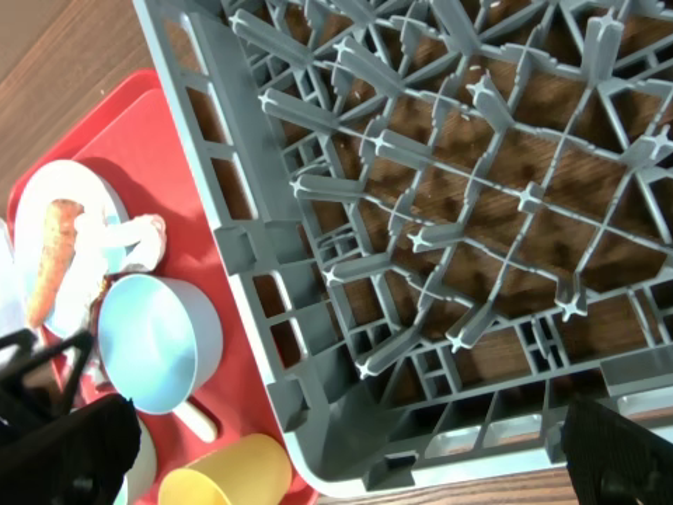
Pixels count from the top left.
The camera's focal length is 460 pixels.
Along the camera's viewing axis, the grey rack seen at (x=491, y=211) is 29 cm out.
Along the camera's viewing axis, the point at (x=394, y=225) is 30 cm out.
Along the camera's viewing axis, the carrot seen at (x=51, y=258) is 45 cm out.
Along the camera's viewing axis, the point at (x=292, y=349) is 29 cm out.
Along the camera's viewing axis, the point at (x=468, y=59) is 28 cm out.
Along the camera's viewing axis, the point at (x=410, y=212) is 30 cm out.
